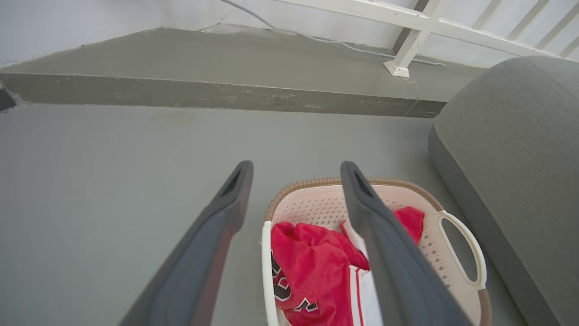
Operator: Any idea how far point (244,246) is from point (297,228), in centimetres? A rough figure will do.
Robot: About 11 cm.
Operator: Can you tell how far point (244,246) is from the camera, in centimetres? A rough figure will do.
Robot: About 37 cm.
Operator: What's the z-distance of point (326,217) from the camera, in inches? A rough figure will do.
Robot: About 15 in.
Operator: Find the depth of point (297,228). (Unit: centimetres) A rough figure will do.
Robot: About 33 cm.
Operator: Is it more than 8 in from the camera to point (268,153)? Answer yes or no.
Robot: Yes.
